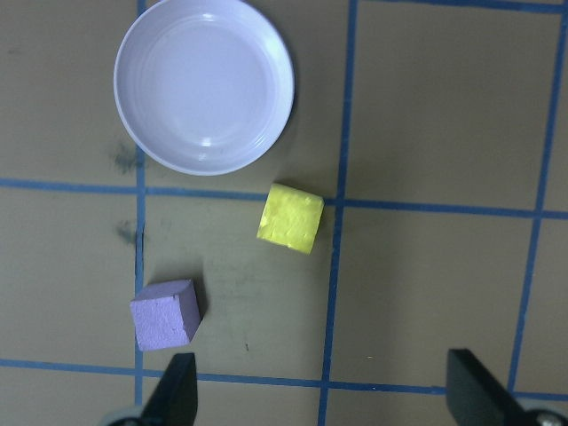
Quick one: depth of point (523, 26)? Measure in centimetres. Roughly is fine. 46 centimetres from the camera.
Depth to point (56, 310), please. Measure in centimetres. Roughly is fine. Roughly 51 centimetres from the viewpoint.
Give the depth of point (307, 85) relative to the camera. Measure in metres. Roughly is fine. I'd say 0.47 metres.
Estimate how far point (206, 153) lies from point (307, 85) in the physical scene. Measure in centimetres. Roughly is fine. My estimate is 14 centimetres.
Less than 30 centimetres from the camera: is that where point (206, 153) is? Nope
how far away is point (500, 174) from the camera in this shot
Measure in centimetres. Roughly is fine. Around 49 centimetres.
